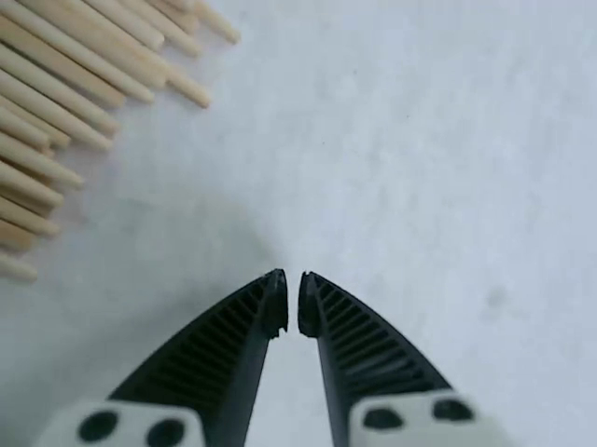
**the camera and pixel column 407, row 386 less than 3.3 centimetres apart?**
Nope.

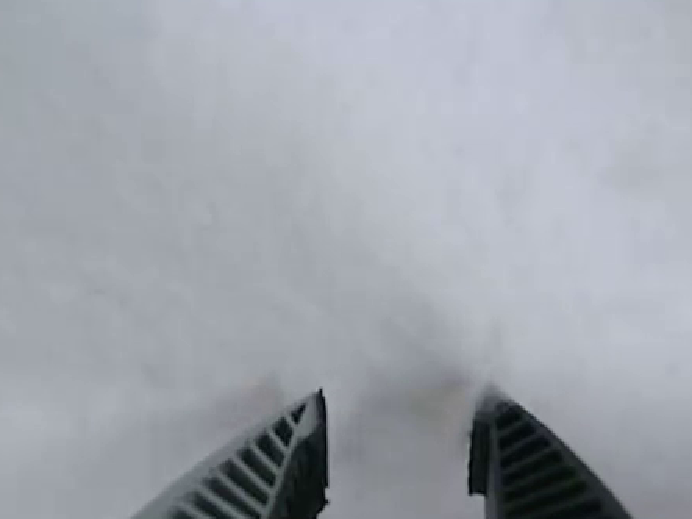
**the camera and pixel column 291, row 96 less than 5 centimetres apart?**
Nope.

